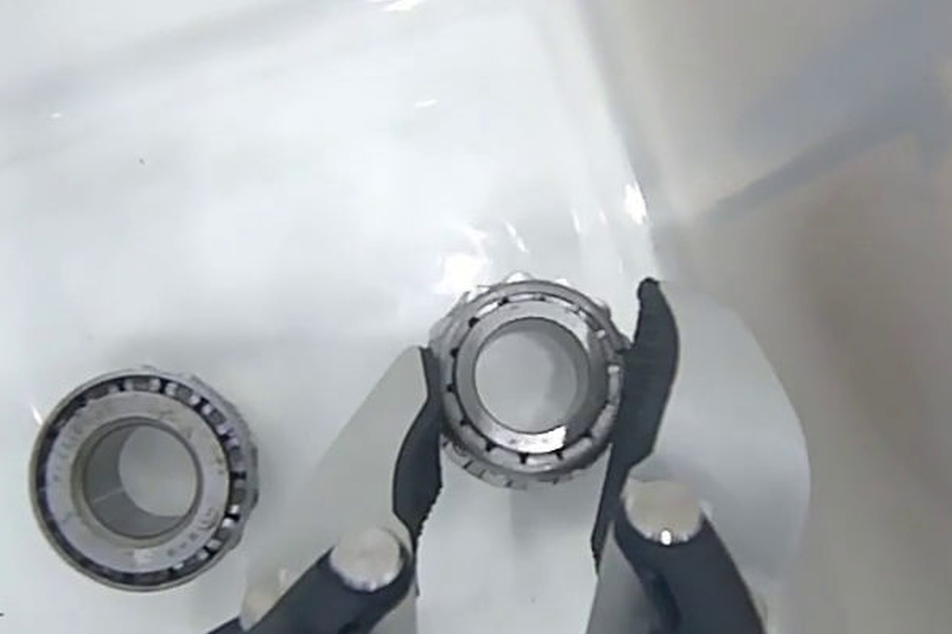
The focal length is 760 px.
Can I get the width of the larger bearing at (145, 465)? roughly 0.038 m
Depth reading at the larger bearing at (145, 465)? roughly 0.134 m
